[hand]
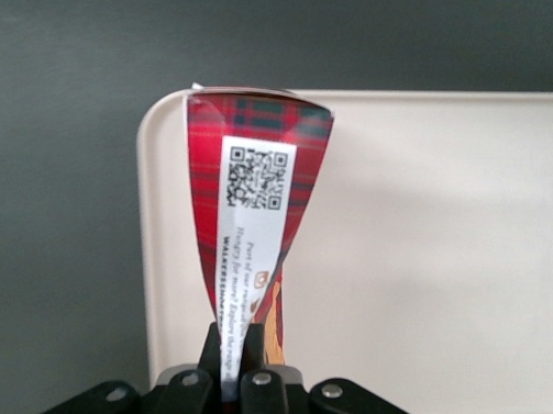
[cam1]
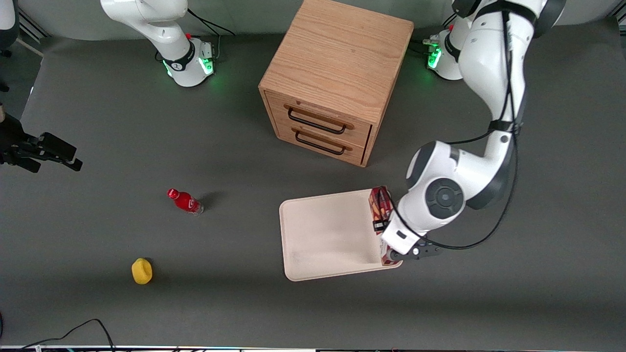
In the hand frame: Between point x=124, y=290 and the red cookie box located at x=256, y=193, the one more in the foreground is the red cookie box located at x=256, y=193.
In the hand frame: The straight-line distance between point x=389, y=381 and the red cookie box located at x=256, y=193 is 27.5 cm.
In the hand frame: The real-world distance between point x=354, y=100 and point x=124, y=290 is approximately 20.9 cm.
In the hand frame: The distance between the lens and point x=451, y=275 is 32.4 cm.
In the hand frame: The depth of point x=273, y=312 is 16.4 cm.
